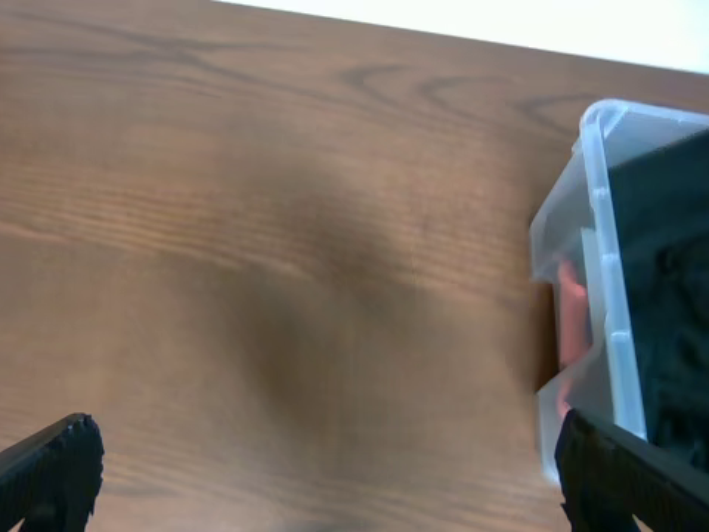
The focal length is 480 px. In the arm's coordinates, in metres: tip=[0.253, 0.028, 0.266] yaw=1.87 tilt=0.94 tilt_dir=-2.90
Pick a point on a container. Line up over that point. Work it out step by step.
Container: pixel (627, 127)
Where the gripper would land: (284, 495)
Offset right in the image ≈ 0.241 m
Offset up in the image ≈ 0.242 m
Image right, in the arm's axes = (cos(yaw), sin(yaw)) = (cos(1.87), sin(1.87)) = (-0.295, 0.956)
Image up, in the arm's axes = (-sin(yaw), cos(yaw)) = (-0.956, -0.295)
Move = offset right × image right + offset up × image up = 0.241 × (-0.295, 0.956) + 0.242 × (-0.956, -0.295) = (-0.302, 0.159) m
New position = tip + move = (0.253, 0.028) + (-0.302, 0.159) = (-0.049, 0.187) m
Distance to move = √((-0.302)² + 0.159²) = 0.341 m
Already lined up (within 0.02 m)? 0.341 ≥ 0.02, so no
